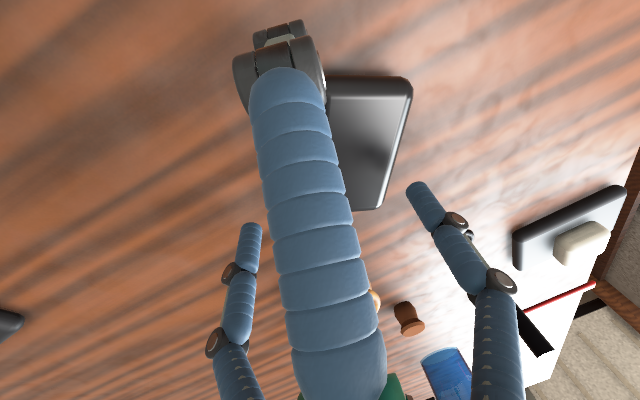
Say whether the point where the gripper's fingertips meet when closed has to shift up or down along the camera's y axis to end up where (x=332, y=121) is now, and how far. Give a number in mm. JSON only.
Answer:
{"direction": "up", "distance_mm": 30}

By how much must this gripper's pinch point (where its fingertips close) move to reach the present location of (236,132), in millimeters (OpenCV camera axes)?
(-58, -27, 9)

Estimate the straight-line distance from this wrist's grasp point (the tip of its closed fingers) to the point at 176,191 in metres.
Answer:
0.114

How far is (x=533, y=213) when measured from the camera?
320mm

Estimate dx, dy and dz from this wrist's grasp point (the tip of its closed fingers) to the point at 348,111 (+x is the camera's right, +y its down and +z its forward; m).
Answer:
(0.017, -0.035, -0.008)

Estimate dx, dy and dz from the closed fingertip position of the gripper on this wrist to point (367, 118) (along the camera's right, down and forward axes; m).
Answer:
(0.030, -0.033, -0.002)

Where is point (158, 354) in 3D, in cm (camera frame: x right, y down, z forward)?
(-20.8, 19.9, 34.4)

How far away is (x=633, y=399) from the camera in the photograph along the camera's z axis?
1467 millimetres

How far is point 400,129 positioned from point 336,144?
46 mm

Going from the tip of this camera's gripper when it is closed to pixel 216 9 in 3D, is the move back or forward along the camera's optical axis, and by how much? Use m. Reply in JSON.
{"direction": "back", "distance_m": 0.034}

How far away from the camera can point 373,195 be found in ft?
0.709

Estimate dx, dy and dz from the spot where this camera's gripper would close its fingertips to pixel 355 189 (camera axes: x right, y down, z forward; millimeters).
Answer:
(27, 12, 33)

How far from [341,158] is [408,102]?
5.6 centimetres

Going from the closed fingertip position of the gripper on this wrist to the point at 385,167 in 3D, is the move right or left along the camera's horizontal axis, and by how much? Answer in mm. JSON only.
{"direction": "right", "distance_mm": 48}

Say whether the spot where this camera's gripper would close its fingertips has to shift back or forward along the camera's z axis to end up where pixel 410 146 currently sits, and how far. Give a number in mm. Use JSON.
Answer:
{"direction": "forward", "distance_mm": 47}

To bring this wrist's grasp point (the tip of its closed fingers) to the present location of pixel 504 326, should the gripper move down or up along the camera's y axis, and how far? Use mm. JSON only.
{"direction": "down", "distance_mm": 70}

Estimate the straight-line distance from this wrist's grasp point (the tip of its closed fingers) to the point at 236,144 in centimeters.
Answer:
6.5

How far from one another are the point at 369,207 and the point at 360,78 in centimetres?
10.2

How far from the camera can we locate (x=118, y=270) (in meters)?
0.240

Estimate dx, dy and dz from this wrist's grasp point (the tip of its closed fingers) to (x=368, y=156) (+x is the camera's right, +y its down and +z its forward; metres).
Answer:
(0.034, -0.011, 0.016)
